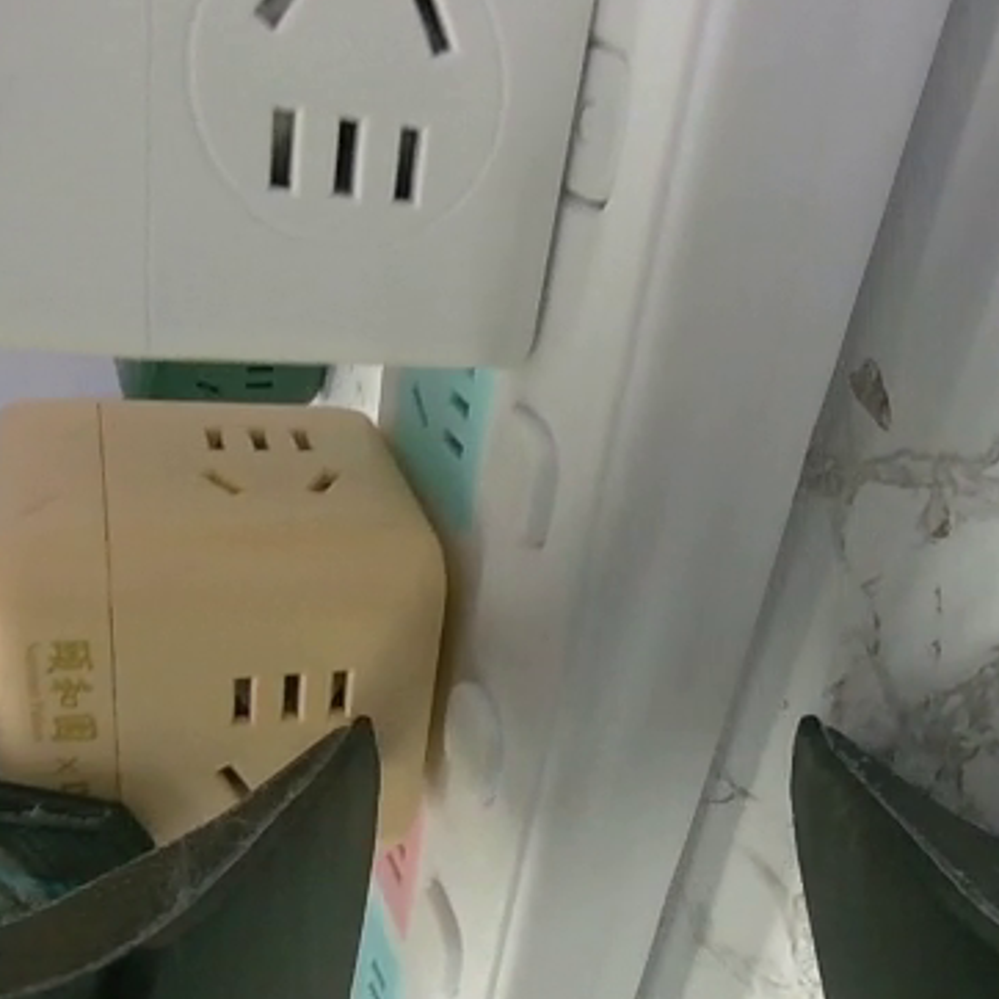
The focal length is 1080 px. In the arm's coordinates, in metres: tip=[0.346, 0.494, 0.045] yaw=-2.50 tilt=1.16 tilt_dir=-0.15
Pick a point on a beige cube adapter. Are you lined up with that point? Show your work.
Beige cube adapter: pixel (208, 580)
Spot straight below the gripper: (585, 748)
Offset right in the picture ≈ -0.014 m
Offset up in the picture ≈ 0.025 m
Picture right, in the arm's axes = (cos(yaw), sin(yaw)) = (cos(-2.50), sin(-2.50)) = (-0.801, -0.598)
Picture up, in the arm's axes = (-sin(yaw), cos(yaw)) = (0.598, -0.801)
Move = offset right * picture right + offset up * picture up = -0.014 * (-0.801, -0.598) + 0.025 * (0.598, -0.801) = (0.026, -0.012) m
New position = tip + move = (0.346, 0.494) + (0.026, -0.012) = (0.372, 0.482) m
Length of the move = sqrt(0.026^2 + (-0.012)^2) = 0.029 m
Lined up (within 0.02 m)? 0.029 >= 0.02, so no
